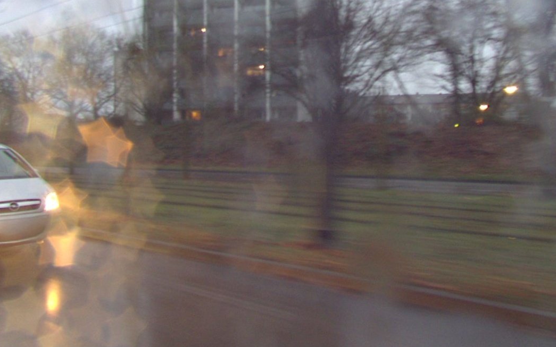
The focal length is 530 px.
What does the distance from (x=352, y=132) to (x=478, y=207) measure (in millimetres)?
22242

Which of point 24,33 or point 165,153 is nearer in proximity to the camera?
point 165,153

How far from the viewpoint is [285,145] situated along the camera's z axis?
3534cm

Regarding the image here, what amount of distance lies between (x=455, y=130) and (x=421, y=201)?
1737 centimetres

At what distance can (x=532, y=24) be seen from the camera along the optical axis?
23989mm

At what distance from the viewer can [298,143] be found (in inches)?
1379

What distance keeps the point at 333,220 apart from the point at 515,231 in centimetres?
307

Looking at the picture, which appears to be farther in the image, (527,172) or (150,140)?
(150,140)

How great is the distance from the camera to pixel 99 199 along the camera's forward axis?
46.6 feet

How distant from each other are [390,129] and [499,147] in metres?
6.82

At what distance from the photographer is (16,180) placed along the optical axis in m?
8.06

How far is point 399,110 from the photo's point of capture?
1354 inches

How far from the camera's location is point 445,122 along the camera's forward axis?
30.6m

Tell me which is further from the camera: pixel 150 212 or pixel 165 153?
pixel 165 153

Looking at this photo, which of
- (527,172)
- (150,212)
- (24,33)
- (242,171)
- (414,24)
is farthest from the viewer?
(24,33)

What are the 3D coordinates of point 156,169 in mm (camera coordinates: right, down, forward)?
(-8395, -284, 37171)

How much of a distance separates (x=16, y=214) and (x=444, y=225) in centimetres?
667

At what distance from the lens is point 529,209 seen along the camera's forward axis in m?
11.3

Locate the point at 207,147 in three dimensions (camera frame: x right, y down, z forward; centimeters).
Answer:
(-520, -186, 3963)

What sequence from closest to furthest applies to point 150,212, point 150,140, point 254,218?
point 254,218, point 150,212, point 150,140

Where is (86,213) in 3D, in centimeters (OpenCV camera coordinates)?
(-378, 76, 1067)

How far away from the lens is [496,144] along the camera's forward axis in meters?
26.2

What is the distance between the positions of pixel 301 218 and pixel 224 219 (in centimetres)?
144
